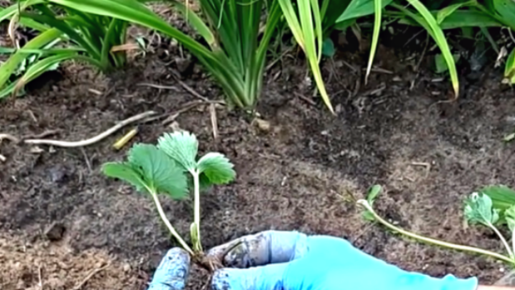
The dry stick on soil at pixel (x=96, y=136) is how far from the camera? Report lengths in millimeters. Answer: 1108 mm.
The surface at (x=4, y=235) is how far from the camera? Report lengths in millimeters. Answer: 1047 mm.
The surface at (x=47, y=127) is how far from the camera? Report lengths in millimeters. Answer: 1115 mm.
